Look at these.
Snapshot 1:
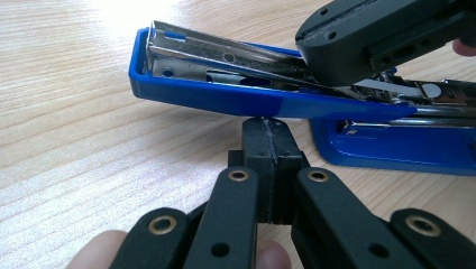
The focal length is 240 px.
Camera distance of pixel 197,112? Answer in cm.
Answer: 11.7
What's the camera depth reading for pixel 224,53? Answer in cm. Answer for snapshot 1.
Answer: 7.9
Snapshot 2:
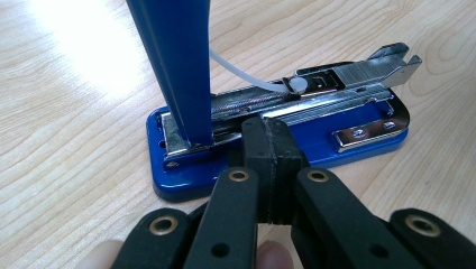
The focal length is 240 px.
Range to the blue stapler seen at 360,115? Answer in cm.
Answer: 12.7
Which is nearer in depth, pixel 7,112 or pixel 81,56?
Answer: pixel 7,112
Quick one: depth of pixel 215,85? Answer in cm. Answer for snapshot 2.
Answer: 15.3
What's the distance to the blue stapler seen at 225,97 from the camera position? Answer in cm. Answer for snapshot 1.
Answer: 8.0
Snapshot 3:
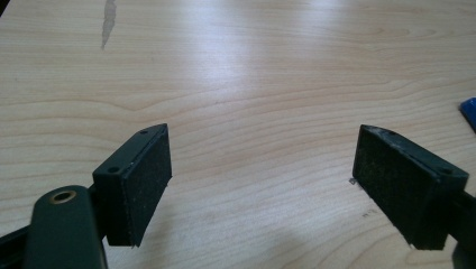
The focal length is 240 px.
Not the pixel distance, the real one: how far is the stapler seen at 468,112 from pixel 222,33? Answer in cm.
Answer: 22.4
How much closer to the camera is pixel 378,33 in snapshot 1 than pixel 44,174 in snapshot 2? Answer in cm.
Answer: 4.5
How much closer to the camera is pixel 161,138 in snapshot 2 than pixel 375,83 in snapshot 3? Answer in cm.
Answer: 10.1
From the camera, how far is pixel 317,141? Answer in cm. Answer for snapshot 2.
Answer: 11.9
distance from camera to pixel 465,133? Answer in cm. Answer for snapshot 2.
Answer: 13.9
